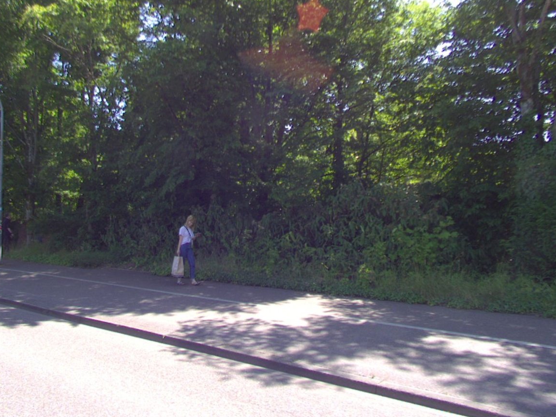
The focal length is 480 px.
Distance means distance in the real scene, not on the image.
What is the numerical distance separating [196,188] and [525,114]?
30.0ft

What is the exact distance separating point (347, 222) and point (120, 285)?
559 cm

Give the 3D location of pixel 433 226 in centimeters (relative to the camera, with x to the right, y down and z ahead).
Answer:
(321, 36, 1055)

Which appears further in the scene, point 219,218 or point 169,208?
point 169,208

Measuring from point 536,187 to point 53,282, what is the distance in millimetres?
11166

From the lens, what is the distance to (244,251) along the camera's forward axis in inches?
487

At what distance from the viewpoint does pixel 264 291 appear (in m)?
10.5

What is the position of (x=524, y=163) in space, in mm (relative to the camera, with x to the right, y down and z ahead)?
(4897, -882, 10348)

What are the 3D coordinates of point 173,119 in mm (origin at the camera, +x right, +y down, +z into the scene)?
(-3174, -2640, 14393)

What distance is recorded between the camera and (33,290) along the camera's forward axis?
34.3ft

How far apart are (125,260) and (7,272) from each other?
12.1 ft

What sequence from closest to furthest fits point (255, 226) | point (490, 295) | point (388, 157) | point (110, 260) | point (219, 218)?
point (490, 295)
point (255, 226)
point (219, 218)
point (110, 260)
point (388, 157)

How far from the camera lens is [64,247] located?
53.8 ft

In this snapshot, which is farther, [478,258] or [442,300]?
[478,258]

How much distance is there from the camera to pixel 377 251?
10.4 metres

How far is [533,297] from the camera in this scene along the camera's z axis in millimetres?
8246

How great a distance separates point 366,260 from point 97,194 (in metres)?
9.58

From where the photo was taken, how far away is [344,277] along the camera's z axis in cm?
1028

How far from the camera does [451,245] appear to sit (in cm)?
1083

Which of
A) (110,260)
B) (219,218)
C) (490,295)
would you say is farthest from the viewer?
(110,260)

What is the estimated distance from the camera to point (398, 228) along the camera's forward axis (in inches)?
412

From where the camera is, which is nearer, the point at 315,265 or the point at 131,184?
the point at 315,265

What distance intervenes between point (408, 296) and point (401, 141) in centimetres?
647
